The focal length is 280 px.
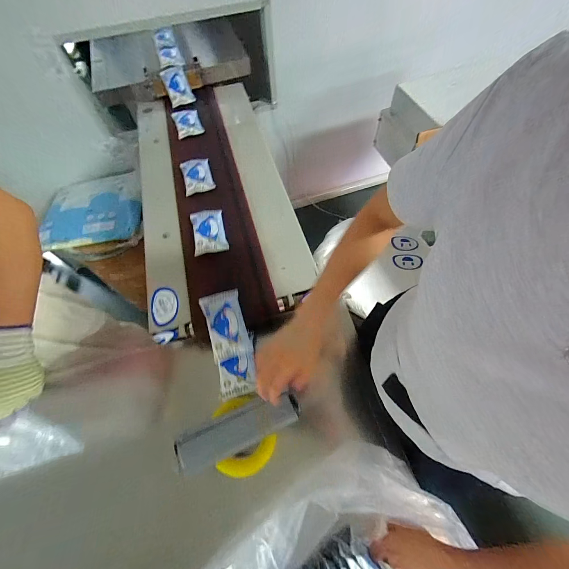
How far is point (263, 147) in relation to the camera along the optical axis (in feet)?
4.55

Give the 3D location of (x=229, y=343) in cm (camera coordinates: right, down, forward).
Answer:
(-11.9, 12.9, 59.9)

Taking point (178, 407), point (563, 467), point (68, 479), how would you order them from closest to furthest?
point (563, 467) < point (68, 479) < point (178, 407)

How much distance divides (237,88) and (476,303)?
4.255ft

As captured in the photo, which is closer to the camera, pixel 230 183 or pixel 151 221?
pixel 151 221

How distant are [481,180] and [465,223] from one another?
0.03 meters

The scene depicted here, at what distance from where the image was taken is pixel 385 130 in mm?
1133

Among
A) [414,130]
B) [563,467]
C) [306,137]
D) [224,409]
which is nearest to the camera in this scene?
[563,467]

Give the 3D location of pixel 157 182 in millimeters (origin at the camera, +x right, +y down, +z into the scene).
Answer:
(-360, -290, 781)

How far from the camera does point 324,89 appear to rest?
4.351ft

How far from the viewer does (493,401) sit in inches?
8.13

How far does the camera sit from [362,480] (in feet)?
1.47

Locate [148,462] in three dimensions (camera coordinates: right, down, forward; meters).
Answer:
(-0.416, 0.544, 0.841)

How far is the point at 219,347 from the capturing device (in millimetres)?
597

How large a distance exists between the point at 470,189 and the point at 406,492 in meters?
0.47

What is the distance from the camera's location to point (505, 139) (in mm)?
185

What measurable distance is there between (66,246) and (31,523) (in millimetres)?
853

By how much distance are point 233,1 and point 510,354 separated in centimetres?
125.9

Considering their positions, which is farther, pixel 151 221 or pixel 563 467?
pixel 151 221

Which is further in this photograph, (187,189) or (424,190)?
(187,189)

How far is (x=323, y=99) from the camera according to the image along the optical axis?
137.2 cm

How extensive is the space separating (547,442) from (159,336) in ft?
2.20

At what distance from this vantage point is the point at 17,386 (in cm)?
39.6
